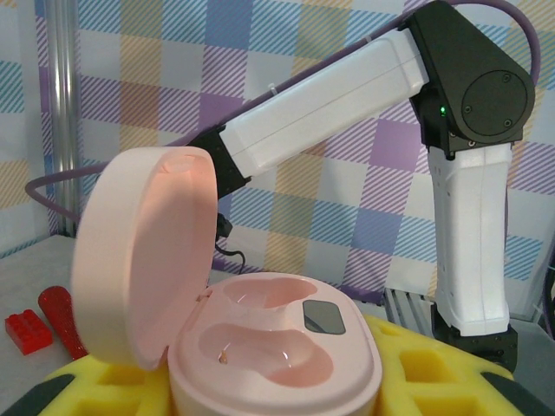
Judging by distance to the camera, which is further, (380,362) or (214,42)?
(214,42)

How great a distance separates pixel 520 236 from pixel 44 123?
977 mm

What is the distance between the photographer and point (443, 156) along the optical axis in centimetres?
30.8

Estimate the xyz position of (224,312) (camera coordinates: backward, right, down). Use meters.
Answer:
(-0.072, -0.010, 0.022)

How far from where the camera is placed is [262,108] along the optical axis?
29.5cm

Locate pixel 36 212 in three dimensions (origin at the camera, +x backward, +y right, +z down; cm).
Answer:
(-71.7, -50.2, 0.8)

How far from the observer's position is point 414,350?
6.6cm

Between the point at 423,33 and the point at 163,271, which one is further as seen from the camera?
the point at 423,33

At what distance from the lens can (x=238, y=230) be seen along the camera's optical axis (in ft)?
2.45

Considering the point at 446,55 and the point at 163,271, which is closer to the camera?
the point at 163,271

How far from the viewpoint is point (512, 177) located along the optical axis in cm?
62.2

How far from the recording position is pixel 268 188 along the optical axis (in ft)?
2.33

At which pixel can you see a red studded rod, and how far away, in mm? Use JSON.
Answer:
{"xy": [62, 319], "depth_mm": 437}

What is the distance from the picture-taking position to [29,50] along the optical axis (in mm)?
633

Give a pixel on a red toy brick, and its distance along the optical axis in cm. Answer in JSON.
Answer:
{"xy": [26, 333], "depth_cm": 42.6}

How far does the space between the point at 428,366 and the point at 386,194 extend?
638mm

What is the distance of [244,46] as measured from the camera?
64.1 cm

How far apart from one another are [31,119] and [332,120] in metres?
0.65

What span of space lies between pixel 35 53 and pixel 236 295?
783 mm
